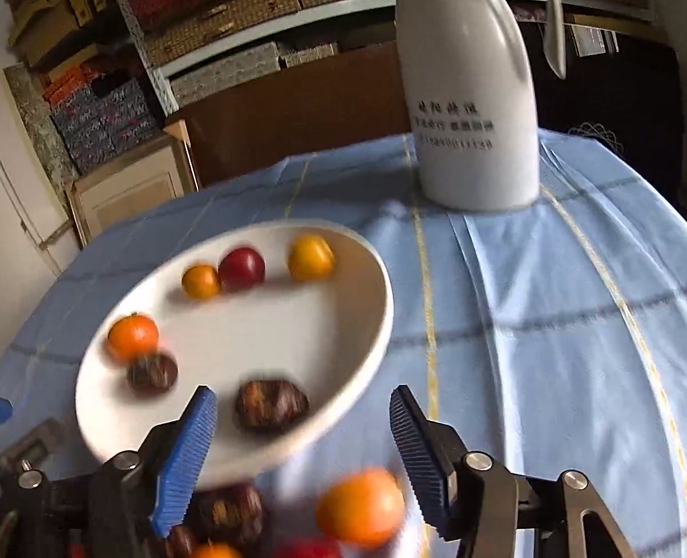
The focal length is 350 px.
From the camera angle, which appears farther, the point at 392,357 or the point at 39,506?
the point at 392,357

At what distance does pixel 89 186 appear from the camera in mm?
1109

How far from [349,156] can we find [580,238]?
1.196 ft

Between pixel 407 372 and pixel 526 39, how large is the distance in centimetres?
210.0

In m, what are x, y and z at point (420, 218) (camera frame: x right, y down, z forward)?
(0.078, -0.061, 0.344)

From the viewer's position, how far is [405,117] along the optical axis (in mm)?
1013

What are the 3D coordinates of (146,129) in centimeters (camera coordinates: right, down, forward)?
(-74.5, -60.0, 112.3)

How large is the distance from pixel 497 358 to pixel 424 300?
0.244 feet

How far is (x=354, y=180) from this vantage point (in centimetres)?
45.0

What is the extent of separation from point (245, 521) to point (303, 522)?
3.0cm

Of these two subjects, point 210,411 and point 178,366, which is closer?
point 210,411

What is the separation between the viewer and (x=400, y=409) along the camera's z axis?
10.7 cm

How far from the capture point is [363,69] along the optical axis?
941mm

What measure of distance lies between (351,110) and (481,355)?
0.993m

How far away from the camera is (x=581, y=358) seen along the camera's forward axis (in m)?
0.181

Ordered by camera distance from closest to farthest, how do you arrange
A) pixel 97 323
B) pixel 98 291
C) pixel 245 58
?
1. pixel 97 323
2. pixel 98 291
3. pixel 245 58

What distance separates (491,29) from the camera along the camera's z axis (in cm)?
23.0

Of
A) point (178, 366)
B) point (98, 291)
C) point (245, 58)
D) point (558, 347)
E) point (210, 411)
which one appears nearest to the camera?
point (210, 411)

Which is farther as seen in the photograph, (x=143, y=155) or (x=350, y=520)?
(x=143, y=155)

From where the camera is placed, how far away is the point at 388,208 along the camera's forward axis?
1.217 feet

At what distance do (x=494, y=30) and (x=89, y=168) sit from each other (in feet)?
5.265

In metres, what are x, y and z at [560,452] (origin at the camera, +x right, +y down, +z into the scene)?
(0.117, 0.087, 0.143)

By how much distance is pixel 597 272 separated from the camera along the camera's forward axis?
229mm
